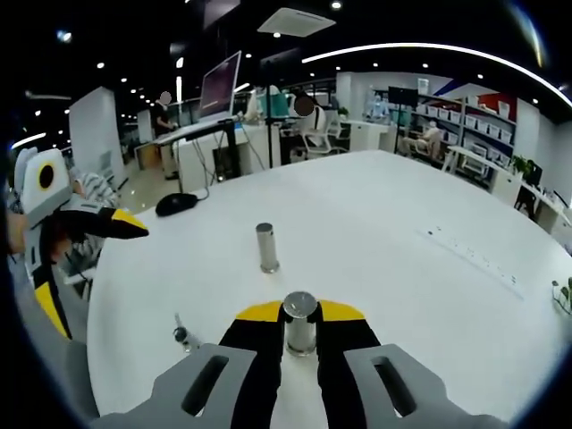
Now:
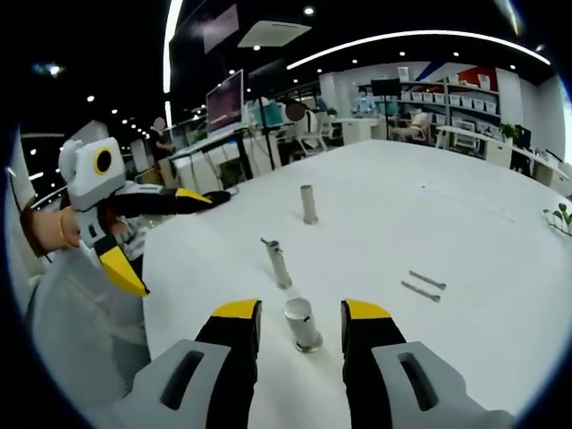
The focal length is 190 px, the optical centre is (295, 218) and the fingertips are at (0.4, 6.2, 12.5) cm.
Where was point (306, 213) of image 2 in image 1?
[263, 259]
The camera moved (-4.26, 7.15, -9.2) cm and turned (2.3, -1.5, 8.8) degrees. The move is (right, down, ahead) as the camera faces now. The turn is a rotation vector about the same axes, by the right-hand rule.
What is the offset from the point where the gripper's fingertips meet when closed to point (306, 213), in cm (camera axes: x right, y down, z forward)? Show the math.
In image 1: (263, 259)
Lens distortion: small
Corrected for the turn = (263, 259) rotated by (-2.3, 1.5, -8.8) degrees = (275, 271)
Shift in y = 271 - 213 = 58 px
Pixels from centre = 271 - 218 = 53 px
Depth = (focal length * move down - pixels from centre * move ahead) / shift = (190 * 7.15 - 53 * (-9.2)) / 58 = (1358.5 - (-487.6)) / 58 = 1846.1 / 58 = 31.8 cm
Right of the camera = (x - centre x) * depth / focal length = (306 - 295) * 31.8 / 190 = 1.8 cm
Down from the camera = (y - centre y) * depth / focal length = (213 - 218) * 31.8 / 190 = -0.8 cm
Offset = (right, down, depth) - fingertips = (1.8, -0.8, 31.8) - (0.4, 6.2, 12.5) = (1.4, -7.0, 19.3) cm
If I closed now, would that point be between the fingertips? no
